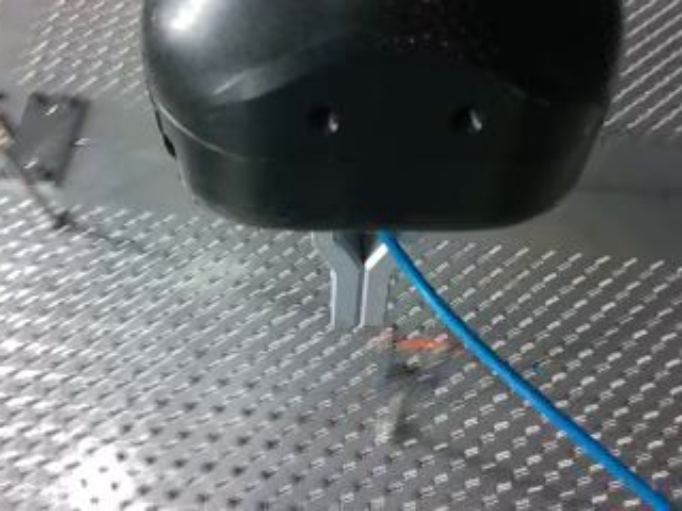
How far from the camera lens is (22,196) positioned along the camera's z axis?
0.53 meters

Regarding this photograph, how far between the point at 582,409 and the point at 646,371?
56 millimetres

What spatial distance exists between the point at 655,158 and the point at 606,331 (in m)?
0.17

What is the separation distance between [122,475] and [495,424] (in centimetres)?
25.1

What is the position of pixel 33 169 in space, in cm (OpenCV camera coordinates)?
(-25.8, -7.2, 53.6)

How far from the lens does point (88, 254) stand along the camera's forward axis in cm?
50.3

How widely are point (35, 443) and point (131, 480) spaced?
0.07 meters

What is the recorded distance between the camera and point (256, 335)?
0.47m

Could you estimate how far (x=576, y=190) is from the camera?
539mm

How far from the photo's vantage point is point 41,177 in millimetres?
531

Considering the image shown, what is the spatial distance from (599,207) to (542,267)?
0.249ft

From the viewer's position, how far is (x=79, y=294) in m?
0.48

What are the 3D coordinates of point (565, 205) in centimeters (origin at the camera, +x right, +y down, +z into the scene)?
(18.0, -4.0, 53.2)

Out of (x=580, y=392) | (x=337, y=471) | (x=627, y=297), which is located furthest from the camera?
(x=627, y=297)

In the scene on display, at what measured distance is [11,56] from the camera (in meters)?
0.61

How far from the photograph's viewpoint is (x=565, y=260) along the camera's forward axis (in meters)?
0.51

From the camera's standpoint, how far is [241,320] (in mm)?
476

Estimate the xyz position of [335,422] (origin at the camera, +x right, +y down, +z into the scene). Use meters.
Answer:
(-0.004, 0.115, 0.442)

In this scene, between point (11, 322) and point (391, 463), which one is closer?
point (391, 463)

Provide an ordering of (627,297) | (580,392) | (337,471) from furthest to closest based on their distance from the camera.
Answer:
1. (627,297)
2. (580,392)
3. (337,471)

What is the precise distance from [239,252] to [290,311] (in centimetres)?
6.7

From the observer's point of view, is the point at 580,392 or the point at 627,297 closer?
the point at 580,392
